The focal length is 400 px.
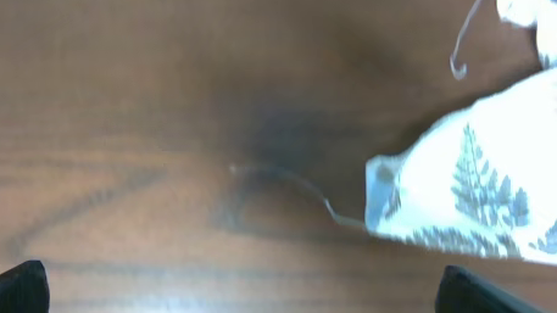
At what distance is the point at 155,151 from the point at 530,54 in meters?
0.265

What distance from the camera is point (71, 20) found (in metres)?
0.274

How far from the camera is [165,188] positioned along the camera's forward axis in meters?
0.252

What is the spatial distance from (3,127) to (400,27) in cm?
28.6

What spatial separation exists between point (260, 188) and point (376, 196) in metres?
0.073

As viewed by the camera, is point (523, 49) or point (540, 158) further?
point (523, 49)

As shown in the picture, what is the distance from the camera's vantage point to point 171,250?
244 millimetres

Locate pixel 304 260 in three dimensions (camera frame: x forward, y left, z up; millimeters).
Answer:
(248, -15, -64)

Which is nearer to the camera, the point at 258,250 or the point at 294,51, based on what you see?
the point at 258,250

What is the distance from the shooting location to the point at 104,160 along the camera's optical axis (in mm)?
254

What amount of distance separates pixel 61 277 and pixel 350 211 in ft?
0.612

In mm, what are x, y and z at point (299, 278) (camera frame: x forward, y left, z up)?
(246, -12, -75)

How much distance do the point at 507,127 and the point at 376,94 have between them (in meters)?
0.081

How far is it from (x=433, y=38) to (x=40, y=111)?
27.8cm

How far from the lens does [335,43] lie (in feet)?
0.923

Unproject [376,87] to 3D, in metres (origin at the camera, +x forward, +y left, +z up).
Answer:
(0.276, -0.066, 0.047)

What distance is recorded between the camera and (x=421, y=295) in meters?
0.248

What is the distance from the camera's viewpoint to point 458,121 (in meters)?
0.255

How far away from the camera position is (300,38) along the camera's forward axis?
0.281 metres

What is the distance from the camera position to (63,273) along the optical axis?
237 mm

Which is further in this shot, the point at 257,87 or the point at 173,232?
the point at 257,87
